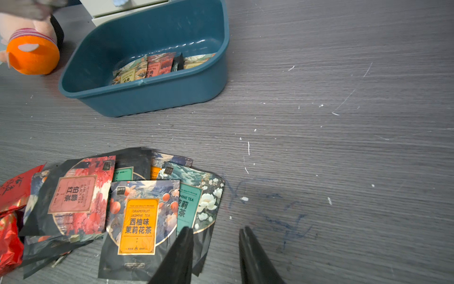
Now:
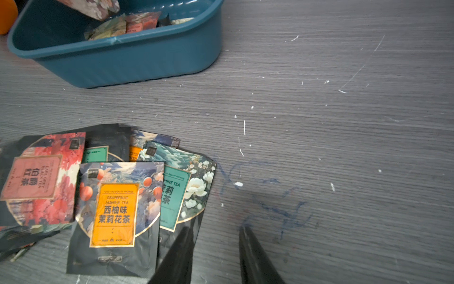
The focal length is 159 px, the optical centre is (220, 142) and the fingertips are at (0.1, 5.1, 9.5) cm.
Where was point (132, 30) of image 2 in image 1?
[152, 68]
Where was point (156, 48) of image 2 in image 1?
[173, 85]
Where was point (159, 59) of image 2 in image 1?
[175, 93]
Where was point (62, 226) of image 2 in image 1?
[95, 236]
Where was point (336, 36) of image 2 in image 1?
[328, 64]
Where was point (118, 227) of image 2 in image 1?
[141, 237]
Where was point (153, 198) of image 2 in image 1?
[170, 212]
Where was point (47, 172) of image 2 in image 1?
[85, 189]
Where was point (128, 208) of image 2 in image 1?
[150, 220]
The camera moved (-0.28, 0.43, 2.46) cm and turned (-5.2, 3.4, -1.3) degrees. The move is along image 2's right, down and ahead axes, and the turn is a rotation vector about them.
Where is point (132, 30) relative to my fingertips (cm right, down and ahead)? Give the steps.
Match in image 1: (152, 68)
Lens distortion: small
With the camera's turn undone = (152, 68) rotated by (5.2, -3.4, 1.3) degrees = (139, 45)
Disparity in y = 45 - 30 = 15 px
Pixels from centre = 45 - 142 = -97 px
Depth = (focal length * move down - pixels from centre * move ahead) / disparity = (159 * 0.43 - (-97) * 2.46) / 15 = (68.37 - (-238.62)) / 15 = 306.99 / 15 = 20.5 cm
Right of the camera: about -11.3 cm
Down from the camera: about -13.5 cm
Offset = (right, down, depth) - fingertips = (-11.3, -13.5, 20.5) - (0.1, 5.1, 9.5) = (-11.4, -18.6, 11.0) cm
Between the fingers? no
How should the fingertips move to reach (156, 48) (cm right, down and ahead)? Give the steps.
Match in image 1: (173, 85)
Lens distortion: small, but non-square pixels can throw off triangulation
Depth by eye: about 16.1 cm
Right of the camera: about -6.5 cm
Down from the camera: about -8.9 cm
Offset = (right, down, depth) - fingertips = (-6.5, -8.9, 16.1) - (0.1, 5.1, 9.5) = (-6.6, -14.0, 6.6) cm
Between the fingers? no
